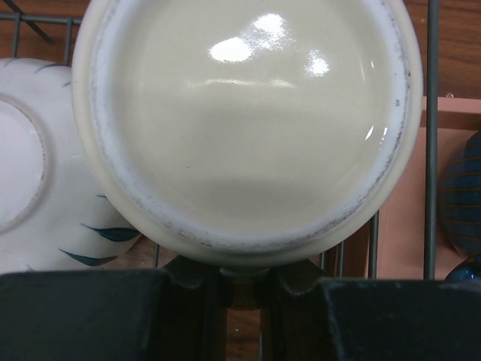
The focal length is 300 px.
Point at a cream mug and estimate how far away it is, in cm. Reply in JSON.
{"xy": [248, 113], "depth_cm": 7.9}
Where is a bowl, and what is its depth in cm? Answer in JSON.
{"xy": [30, 173], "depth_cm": 10.8}
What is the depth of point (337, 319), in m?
0.03
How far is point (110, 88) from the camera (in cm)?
7.7
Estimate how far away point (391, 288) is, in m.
0.03
